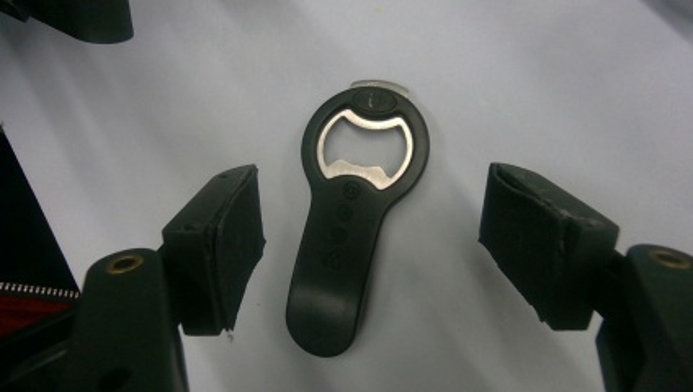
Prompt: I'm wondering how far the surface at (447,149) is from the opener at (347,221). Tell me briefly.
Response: The distance is about 4.4 centimetres.

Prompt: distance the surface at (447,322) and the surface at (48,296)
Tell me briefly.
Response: It's about 19.3 centimetres.

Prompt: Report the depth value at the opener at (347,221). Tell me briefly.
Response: It's roughly 12.2 centimetres from the lens.

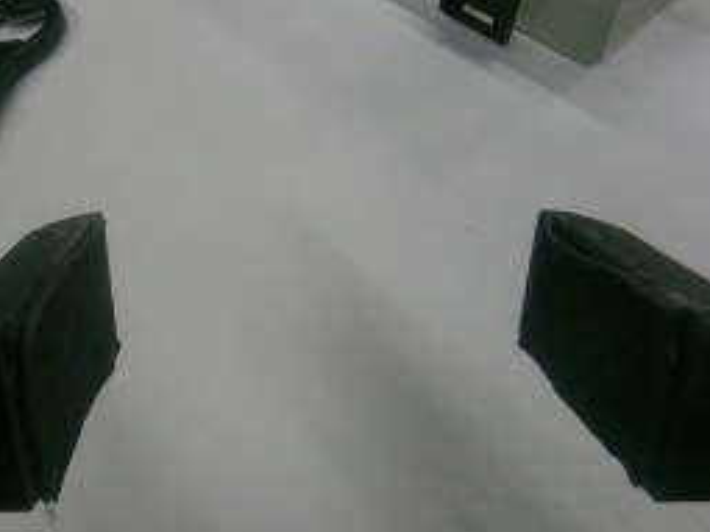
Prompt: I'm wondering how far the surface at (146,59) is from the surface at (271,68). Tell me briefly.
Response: The distance is about 5.1 centimetres.

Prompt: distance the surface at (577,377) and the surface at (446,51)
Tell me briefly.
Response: It's about 14.1 centimetres.

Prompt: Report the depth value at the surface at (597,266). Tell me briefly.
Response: It's roughly 8.7 centimetres from the lens.

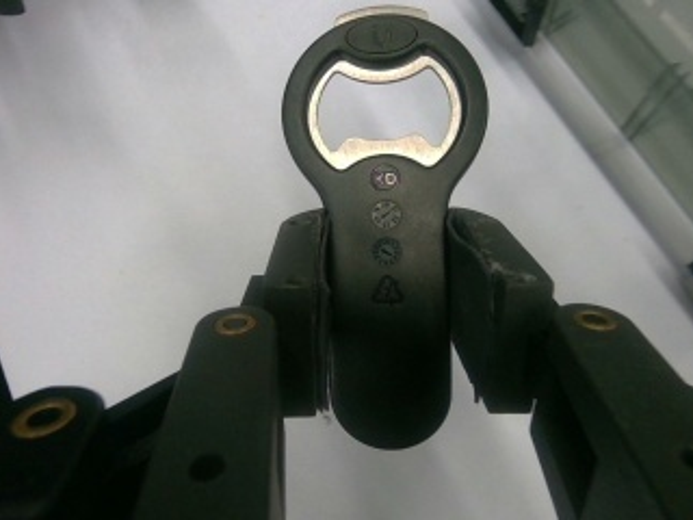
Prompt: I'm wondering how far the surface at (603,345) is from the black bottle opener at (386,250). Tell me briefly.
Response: The distance is about 4.1 centimetres.

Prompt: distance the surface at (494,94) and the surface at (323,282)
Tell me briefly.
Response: It's about 12.5 centimetres.

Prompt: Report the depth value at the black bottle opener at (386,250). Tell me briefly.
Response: It's roughly 9.1 centimetres from the lens.

